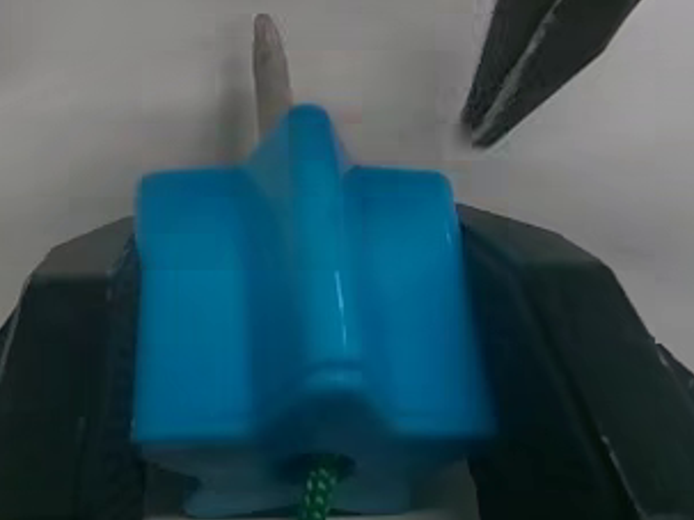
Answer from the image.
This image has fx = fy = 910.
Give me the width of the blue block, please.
Around 1 in, I'd say.
